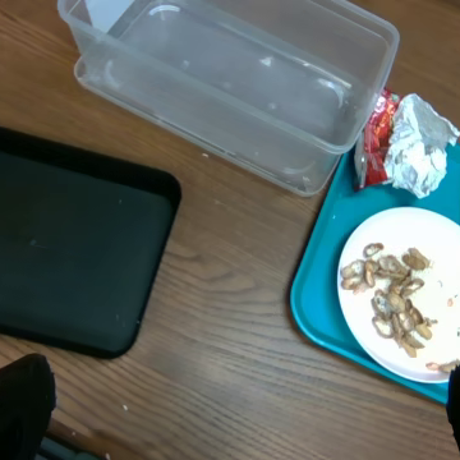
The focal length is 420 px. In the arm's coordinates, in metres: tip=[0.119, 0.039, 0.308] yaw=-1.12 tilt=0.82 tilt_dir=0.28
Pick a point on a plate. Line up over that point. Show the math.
Plate: at (458, 299)
Spot straight below the gripper: (189, 381)
Error right in the picture: about 0.284 m
Error up in the picture: about 0.086 m
Picture right, in the arm's axes = (cos(yaw), sin(yaw)) = (cos(-1.12), sin(-1.12)) = (0.436, -0.900)
Picture up, in the arm's axes = (-sin(yaw), cos(yaw)) = (0.900, 0.436)
Move = error right * picture right + error up * picture up = 0.284 * (0.436, -0.900) + 0.086 * (0.900, 0.436) = (0.201, -0.218) m
Target = tip + move = (0.119, 0.039) + (0.201, -0.218) = (0.320, -0.179) m
Length of the move = sqrt(0.201^2 + (-0.218)^2) = 0.297 m
Lined up already (within 0.02 m)? 0.297 >= 0.02, so no
